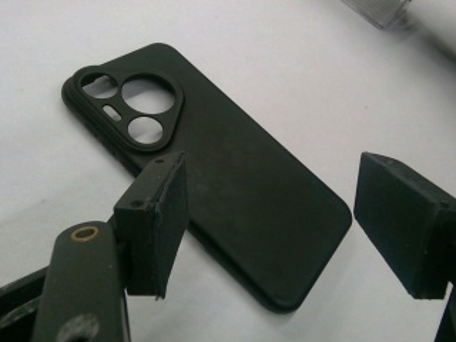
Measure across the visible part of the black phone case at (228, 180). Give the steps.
Real size ≈ 16.2 cm
Opposite edges: (107, 63), (321, 271)
Apparent size = sqrt((321 - 107)^2 + (271 - 63)^2) = 298 px
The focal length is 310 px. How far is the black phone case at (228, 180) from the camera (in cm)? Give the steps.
Depth = focal length * real size / apparent size = 310 * 16.2 / 298 = 16.9 cm
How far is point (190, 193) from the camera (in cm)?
15.2
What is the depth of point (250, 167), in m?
0.170
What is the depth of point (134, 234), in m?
0.069
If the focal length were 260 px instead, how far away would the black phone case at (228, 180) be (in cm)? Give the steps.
Depth = focal length * real size / apparent size = 260 * 16.2 / 298 = 14.1 cm
